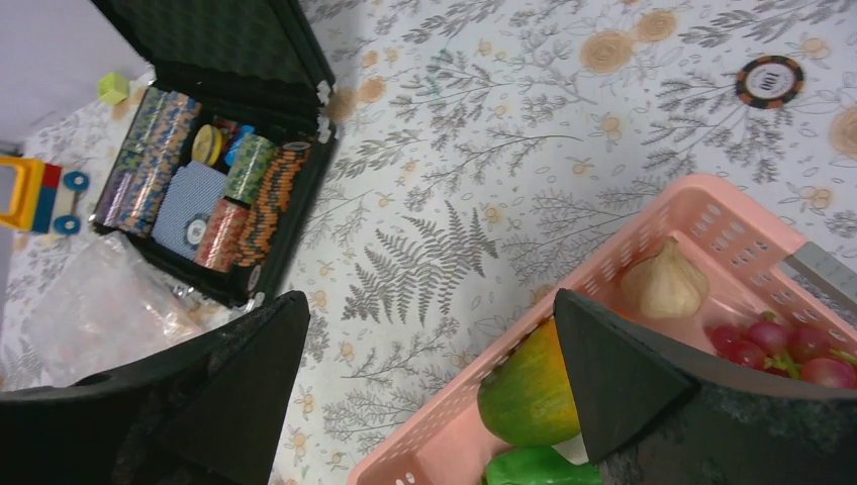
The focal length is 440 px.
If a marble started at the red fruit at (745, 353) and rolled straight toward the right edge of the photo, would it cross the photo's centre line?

no

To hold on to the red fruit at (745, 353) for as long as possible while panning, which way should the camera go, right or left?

right

